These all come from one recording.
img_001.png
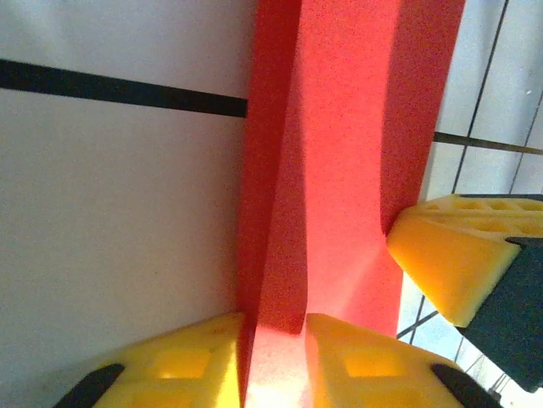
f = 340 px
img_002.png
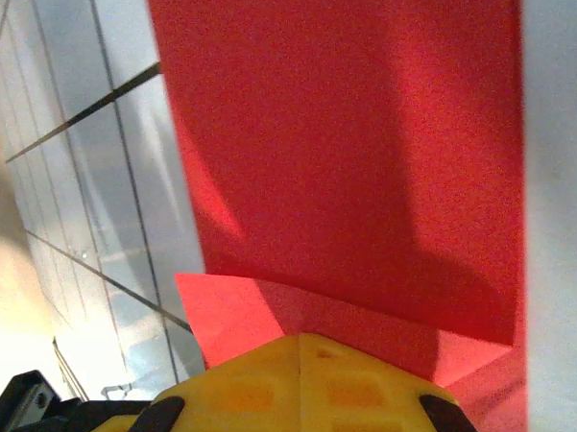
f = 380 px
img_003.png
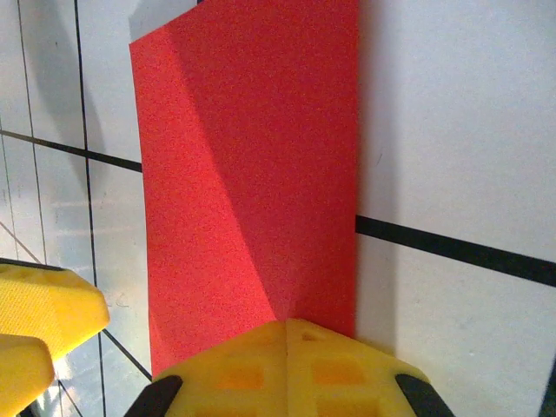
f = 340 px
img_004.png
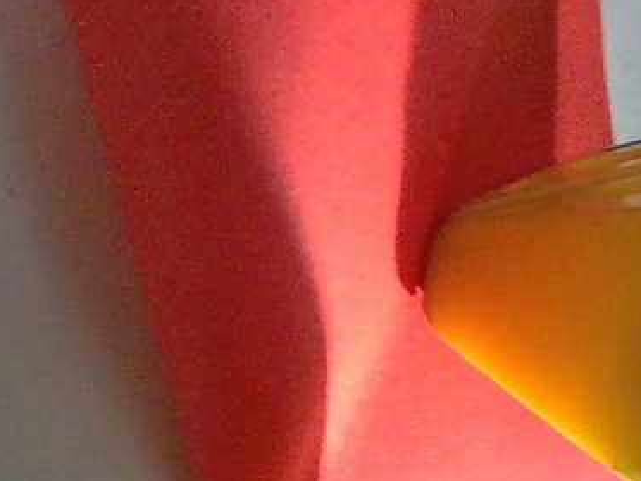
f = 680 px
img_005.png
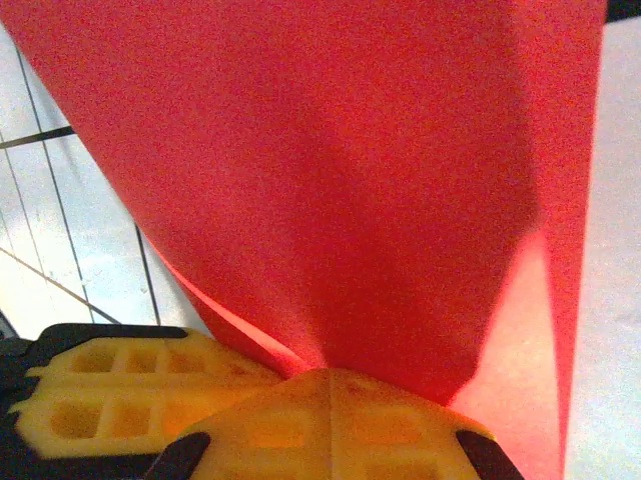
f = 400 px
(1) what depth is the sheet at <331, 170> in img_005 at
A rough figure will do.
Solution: 7 cm
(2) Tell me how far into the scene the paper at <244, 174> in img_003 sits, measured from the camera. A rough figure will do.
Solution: 10 cm
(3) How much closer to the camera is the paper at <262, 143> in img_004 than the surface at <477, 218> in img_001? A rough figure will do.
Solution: 5 cm
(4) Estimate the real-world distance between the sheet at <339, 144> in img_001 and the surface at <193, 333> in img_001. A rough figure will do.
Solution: 6 cm
